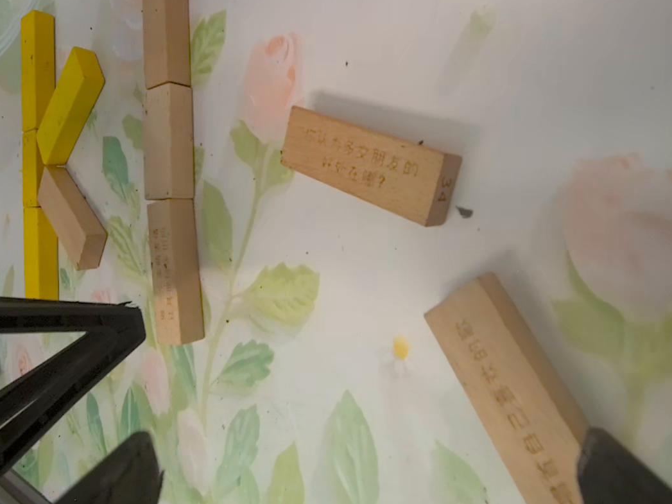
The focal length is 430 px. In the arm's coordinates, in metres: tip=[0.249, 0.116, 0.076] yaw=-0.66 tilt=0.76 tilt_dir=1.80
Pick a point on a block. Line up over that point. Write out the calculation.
Block: at (533, 419)
Where the gripper would land: (469, 366)
Offset right in the picture ~ 0.021 m
Offset up in the picture ~ -0.010 m
Picture right, in the arm's axes = (cos(yaw), sin(yaw)) = (cos(-0.66), sin(-0.66)) = (0.790, -0.613)
Picture up, in the arm's axes = (-sin(yaw), cos(yaw)) = (0.613, 0.790)
Move = offset right * picture right + offset up * picture up = 0.021 * (0.790, -0.613) + (-0.010) * (0.613, 0.790) = (0.010, -0.021) m
Target = tip + move = (0.249, 0.116) + (0.010, -0.021) = (0.259, 0.095) m
Length of the move = sqrt(0.010**2 + (-0.021)**2) = 0.023 m
Lined up already (within 0.02 m)? 0.023 >= 0.02, so no
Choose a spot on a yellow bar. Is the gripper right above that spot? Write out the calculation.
Yellow bar: at (79, 88)
Where the gripper would land: (469, 366)
Offset right in the picture ~ -0.291 m
Offset up in the picture ~ 0.120 m
Picture right, in the arm's axes = (cos(yaw), sin(yaw)) = (cos(-0.66), sin(-0.66)) = (0.790, -0.613)
Picture up, in the arm's axes = (-sin(yaw), cos(yaw)) = (0.613, 0.790)
Move = offset right * picture right + offset up * picture up = -0.291 * (0.790, -0.613) + 0.120 * (0.613, 0.790) = (-0.156, 0.273) m
Target = tip + move = (0.249, 0.116) + (-0.156, 0.273) = (0.093, 0.389) m
Length of the move = sqrt((-0.156)**2 + 0.273**2) = 0.314 m
Lined up (within 0.02 m)? 0.314 >= 0.02, so no
